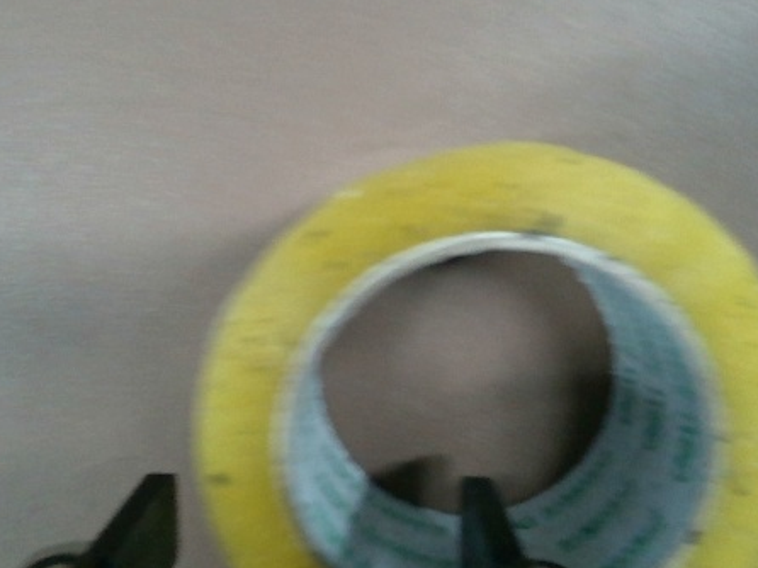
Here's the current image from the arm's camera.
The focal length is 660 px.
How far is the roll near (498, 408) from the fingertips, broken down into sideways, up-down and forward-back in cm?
4.5 cm to the right, then 3.0 cm up, then 0.1 cm forward
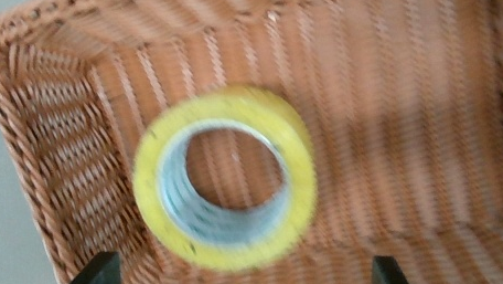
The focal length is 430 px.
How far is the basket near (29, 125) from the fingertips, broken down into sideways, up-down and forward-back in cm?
14.4 cm to the left, then 4.8 cm up, then 10.7 cm forward
